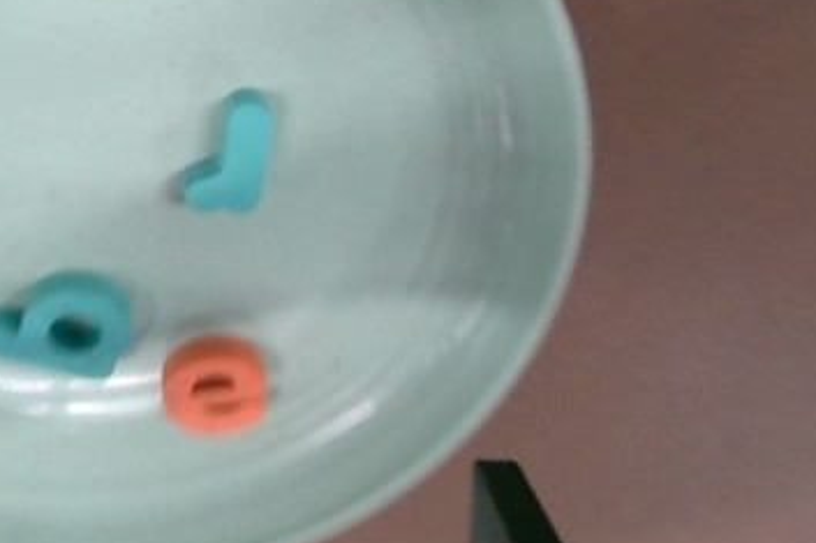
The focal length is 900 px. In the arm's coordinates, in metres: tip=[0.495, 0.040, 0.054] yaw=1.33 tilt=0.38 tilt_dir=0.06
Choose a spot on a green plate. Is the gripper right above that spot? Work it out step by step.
Green plate: pixel (507, 12)
Spot straight below the gripper: (208, 312)
Offset right in the picture ≈ 0.058 m
Offset up in the picture ≈ 0.075 m
Picture right, in the arm's axes = (cos(yaw), sin(yaw)) = (cos(1.33), sin(1.33)) = (0.238, 0.971)
Picture up, in the arm's axes = (-sin(yaw), cos(yaw)) = (-0.971, 0.238)
Move = offset right × picture right + offset up × picture up = 0.058 × (0.238, 0.971) + 0.075 × (-0.971, 0.238) = (-0.059, 0.074) m
Goal = tip + move = (0.495, 0.040) + (-0.059, 0.074) = (0.436, 0.114) m
Length of the move = √((-0.059)² + 0.074²) = 0.095 m
Lined up (within 0.02 m)? 0.095 ≥ 0.02, so no
